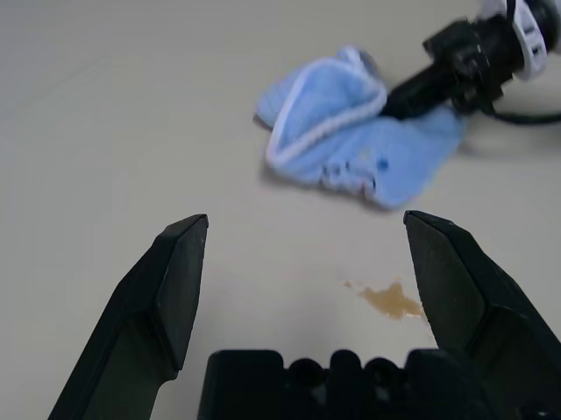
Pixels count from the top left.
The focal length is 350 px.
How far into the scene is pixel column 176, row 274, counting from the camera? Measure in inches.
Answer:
3.8 inches
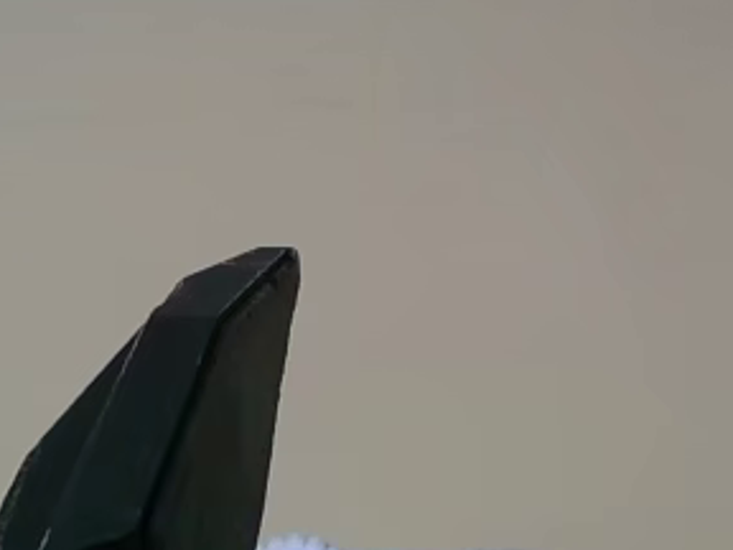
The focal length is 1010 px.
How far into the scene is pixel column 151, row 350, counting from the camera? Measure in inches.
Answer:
3.8 inches
